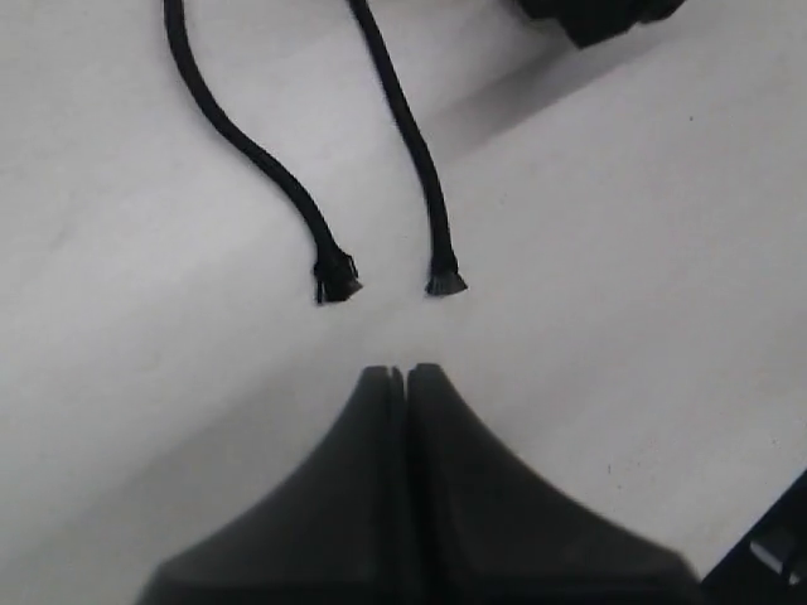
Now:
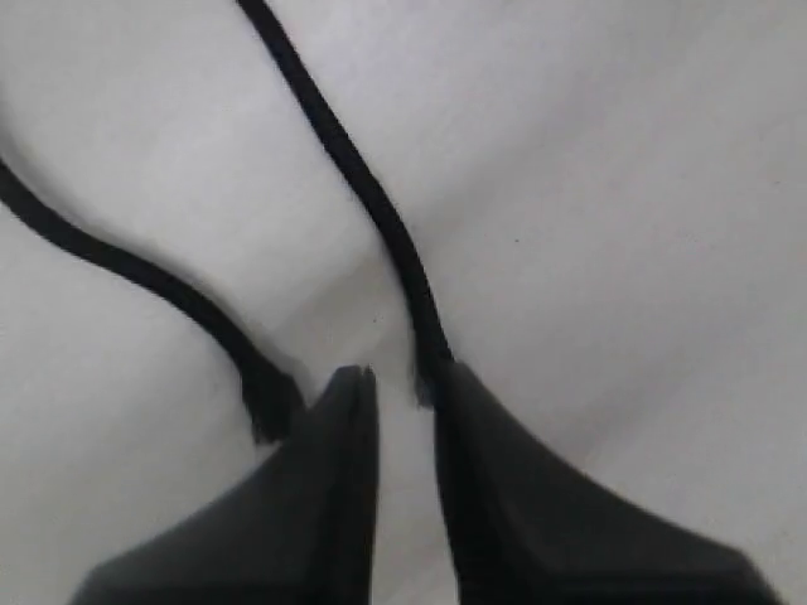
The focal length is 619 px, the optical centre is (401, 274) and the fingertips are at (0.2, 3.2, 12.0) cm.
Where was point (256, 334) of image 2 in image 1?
[332, 225]
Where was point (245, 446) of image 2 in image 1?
[309, 306]
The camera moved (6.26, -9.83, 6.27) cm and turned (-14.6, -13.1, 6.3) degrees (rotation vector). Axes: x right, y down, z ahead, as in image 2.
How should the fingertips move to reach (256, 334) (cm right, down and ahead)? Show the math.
In image 1: (332, 225)
Lens distortion: small
Without the rotation = (332, 225) rotated by (14.6, 13.1, -6.3) degrees = (460, 59)
Parallax in y = 59 - 334 = -275 px
Pixels from centre = 59 - 274 = -215 px
Depth = (focal length * move down - pixels from centre * move ahead) / parallax = (619 * (-9.83) - (-215) * 6.27) / (-275) = (-6084.77 - (-1348.05)) / (-275) = -4736.72 / (-275) = 17.2 cm
Right of the camera = (x - centre x) * depth / focal length = (256 - 401) * 17.2 / 619 = -4.0 cm
Down from the camera = (y - centre y) * depth / focal length = (334 - 274) * 17.2 / 619 = 1.7 cm
From the fingertips = (right, down, depth) - fingertips = (-4.0, 1.7, 17.2) - (0.2, 3.2, 12.0) = (-4.2, -1.5, 5.2) cm
If I closed now, would that point be between the fingertips? no
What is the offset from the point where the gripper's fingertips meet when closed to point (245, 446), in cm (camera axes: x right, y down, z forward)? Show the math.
In image 1: (309, 306)
Lens distortion: small
Without the rotation = (309, 306) rotated by (14.6, 13.1, -6.3) degrees = (447, 149)
Parallax in y = 149 - 446 = -297 px
Pixels from centre = 149 - 274 = -125 px
Depth = (focal length * move down - pixels from centre * move ahead) / parallax = (619 * (-9.83) - (-125) * 6.27) / (-297) = (-6084.77 - (-783.75)) / (-297) = -5301.02 / (-297) = 17.8 cm
Right of the camera = (x - centre x) * depth / focal length = (245 - 401) * 17.8 / 619 = -4.5 cm
Down from the camera = (y - centre y) * depth / focal length = (446 - 274) * 17.8 / 619 = 4.9 cm
From the fingertips = (right, down, depth) - fingertips = (-4.5, 4.9, 17.8) - (0.2, 3.2, 12.0) = (-4.7, 1.7, 5.8) cm
If I closed now, would that point be between the fingertips? no
